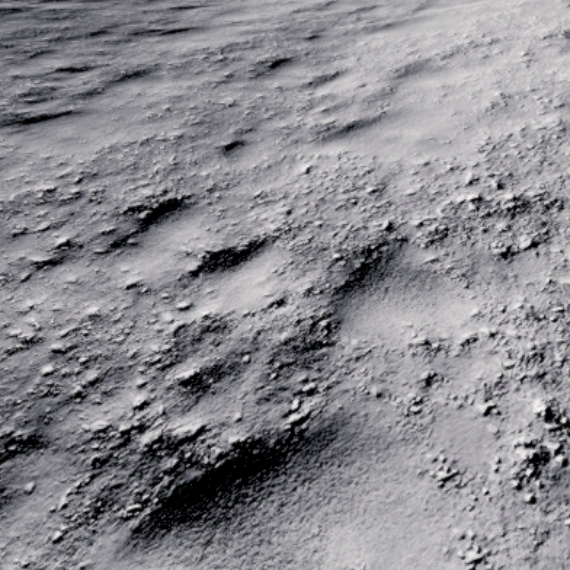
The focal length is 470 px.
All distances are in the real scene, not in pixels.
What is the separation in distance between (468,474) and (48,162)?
17.4 feet

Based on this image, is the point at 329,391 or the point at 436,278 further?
the point at 436,278

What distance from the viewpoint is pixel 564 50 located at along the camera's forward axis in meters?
5.62

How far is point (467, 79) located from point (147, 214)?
412 centimetres

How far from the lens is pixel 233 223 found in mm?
4294

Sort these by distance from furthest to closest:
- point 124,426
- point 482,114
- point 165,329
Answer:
point 482,114 > point 165,329 > point 124,426

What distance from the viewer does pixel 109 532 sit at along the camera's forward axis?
2.34m

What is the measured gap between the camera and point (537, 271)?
3.01 m

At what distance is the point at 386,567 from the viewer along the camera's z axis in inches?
75.0

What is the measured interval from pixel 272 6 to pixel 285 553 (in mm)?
11126

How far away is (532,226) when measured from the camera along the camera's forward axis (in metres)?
3.37

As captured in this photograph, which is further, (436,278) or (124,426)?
(436,278)

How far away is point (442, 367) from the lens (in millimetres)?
2605

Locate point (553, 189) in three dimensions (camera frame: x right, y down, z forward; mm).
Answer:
(2221, -786, 3638)

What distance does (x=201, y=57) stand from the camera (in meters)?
7.93

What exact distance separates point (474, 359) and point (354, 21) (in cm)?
836

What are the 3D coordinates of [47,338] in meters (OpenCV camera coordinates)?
(-1.62, 0.38, 3.44)

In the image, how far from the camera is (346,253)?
3.61 meters

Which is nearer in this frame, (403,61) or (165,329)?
(165,329)

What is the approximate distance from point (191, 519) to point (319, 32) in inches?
333

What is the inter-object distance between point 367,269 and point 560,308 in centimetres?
133

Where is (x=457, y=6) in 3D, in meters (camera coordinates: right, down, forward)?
(3.31, -5.28, 8.74)

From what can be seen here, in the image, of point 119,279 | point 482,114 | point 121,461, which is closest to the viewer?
point 121,461
